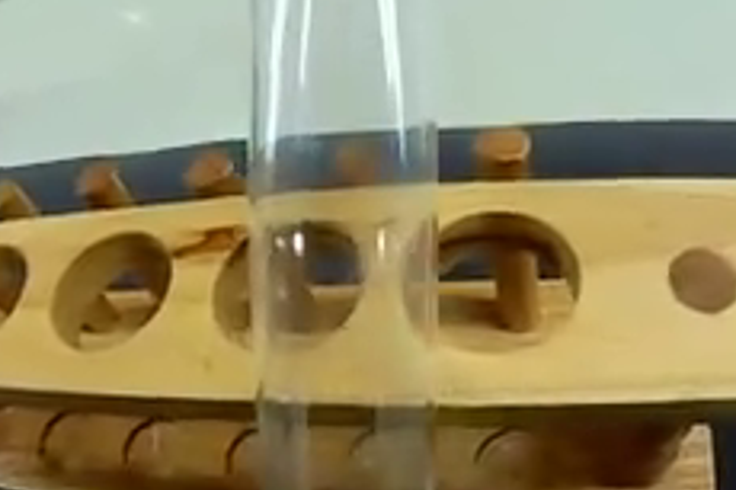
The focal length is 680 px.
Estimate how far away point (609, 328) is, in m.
0.081
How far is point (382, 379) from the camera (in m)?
0.080
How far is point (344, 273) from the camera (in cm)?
8.3
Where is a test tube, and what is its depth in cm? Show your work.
Position in the image: (324, 222)
Opposite edges: (260, 409), (430, 409)
Span in the image = 430 - 260 = 170 px
Real span ~ 2.1 cm
Distance = focal length * real span / span in the image = 680 * 2.1 / 170 = 8.4 cm
